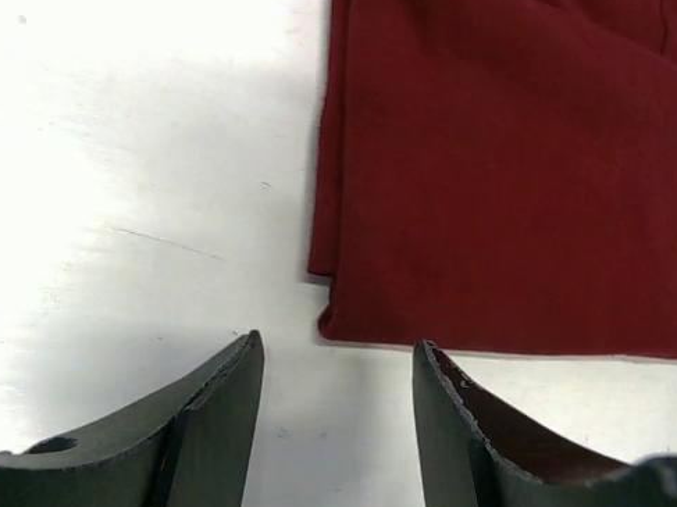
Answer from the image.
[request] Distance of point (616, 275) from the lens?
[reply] 9in
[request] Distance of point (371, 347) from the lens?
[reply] 8in
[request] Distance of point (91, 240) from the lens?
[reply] 6in
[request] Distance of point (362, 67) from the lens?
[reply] 7in
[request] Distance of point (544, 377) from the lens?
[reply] 9in
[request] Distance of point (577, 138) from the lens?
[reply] 9in
